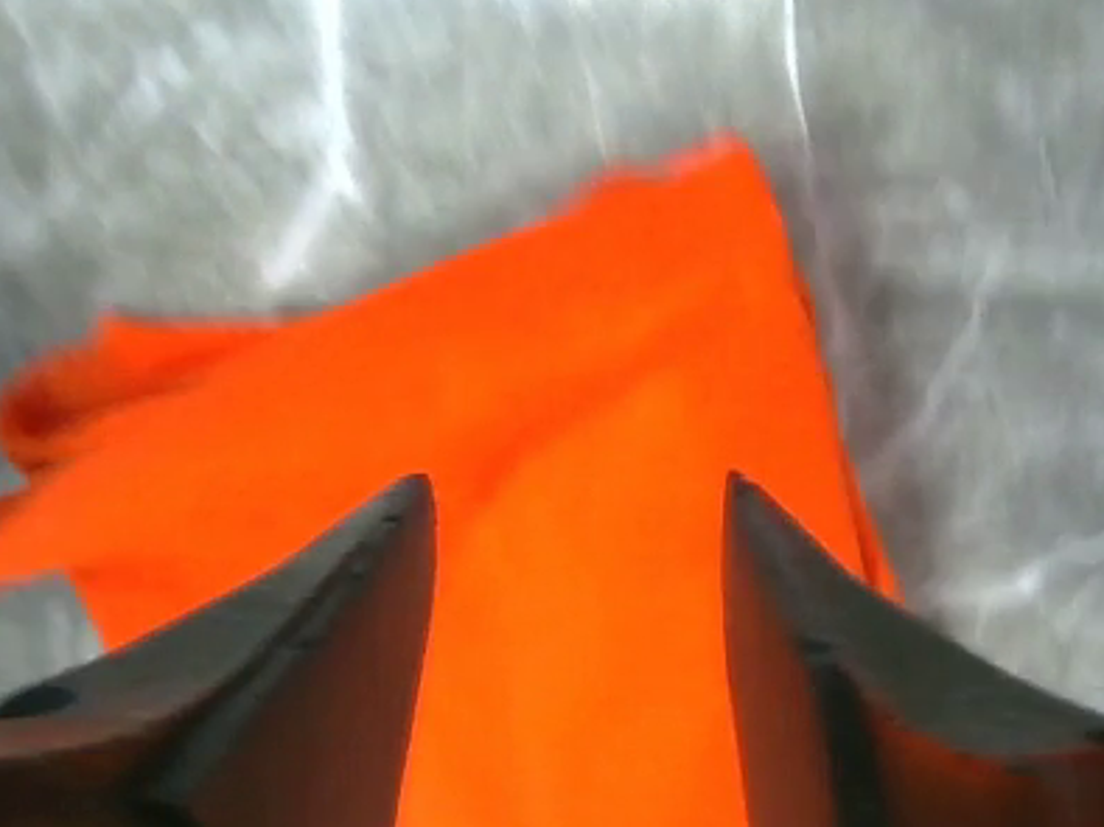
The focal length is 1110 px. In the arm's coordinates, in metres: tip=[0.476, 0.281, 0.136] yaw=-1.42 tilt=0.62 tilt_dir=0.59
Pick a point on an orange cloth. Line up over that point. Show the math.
Orange cloth: pixel (581, 374)
Spot straight below the gripper: (725, 315)
Error right in the picture: about -0.032 m
Error up in the picture: about -0.015 m
Picture right, in the arm's axes = (cos(yaw), sin(yaw)) = (cos(-1.42), sin(-1.42)) = (0.150, -0.989)
Picture up, in the arm's axes = (-sin(yaw), cos(yaw)) = (0.989, 0.150)
Move = error right * picture right + error up * picture up = -0.032 * (0.150, -0.989) + (-0.015) * (0.989, 0.150) = (-0.020, 0.029) m
New position = tip + move = (0.476, 0.281) + (-0.020, 0.029) = (0.456, 0.310) m
Length of the move = sqrt((-0.020)^2 + 0.029^2) = 0.035 m
Lined up before the move (within 0.02 m)? 0.035 >= 0.02, so no
